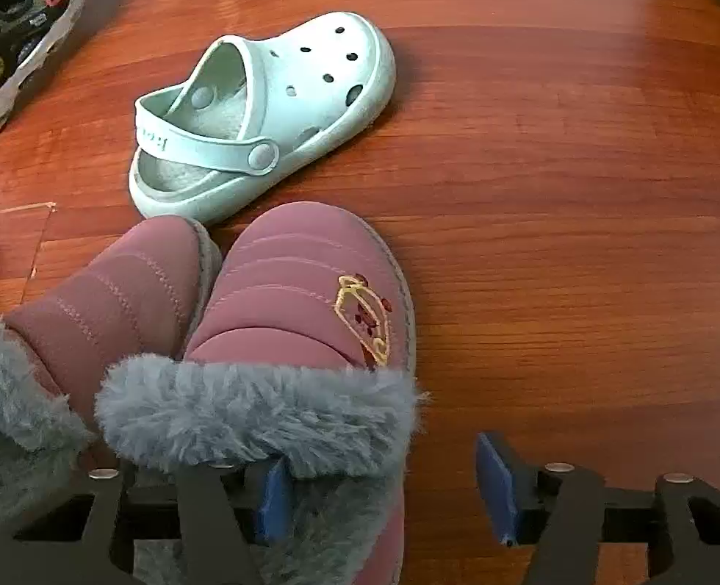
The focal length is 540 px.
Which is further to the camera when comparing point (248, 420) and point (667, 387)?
point (667, 387)

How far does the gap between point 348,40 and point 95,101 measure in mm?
208

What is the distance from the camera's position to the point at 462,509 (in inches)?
8.30

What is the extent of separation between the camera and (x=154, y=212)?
0.268 metres

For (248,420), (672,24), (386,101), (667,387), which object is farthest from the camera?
(672,24)

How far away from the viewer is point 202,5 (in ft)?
1.325

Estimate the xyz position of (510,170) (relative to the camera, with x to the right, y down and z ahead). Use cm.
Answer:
(8.1, -6.7, 28.6)

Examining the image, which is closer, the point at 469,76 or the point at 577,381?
the point at 577,381

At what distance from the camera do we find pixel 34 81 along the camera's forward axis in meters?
0.395

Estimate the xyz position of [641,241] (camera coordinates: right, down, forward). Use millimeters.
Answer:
(146, -27, 257)

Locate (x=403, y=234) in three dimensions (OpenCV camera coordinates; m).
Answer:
(0.022, -0.029, 0.275)

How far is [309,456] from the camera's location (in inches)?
4.54

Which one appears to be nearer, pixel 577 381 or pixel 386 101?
pixel 577 381

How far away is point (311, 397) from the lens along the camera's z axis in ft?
0.376

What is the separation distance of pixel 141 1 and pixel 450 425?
45.4 cm

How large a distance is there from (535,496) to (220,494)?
5.6 centimetres

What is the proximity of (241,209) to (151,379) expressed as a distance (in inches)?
7.18

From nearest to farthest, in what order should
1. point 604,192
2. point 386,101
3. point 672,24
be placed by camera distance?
point 604,192 → point 386,101 → point 672,24

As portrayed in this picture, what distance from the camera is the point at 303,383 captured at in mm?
115

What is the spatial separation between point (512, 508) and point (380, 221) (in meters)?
0.203

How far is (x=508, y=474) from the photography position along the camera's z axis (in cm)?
9.9

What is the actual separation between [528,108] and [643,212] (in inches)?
3.72

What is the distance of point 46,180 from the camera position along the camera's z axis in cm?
33.2
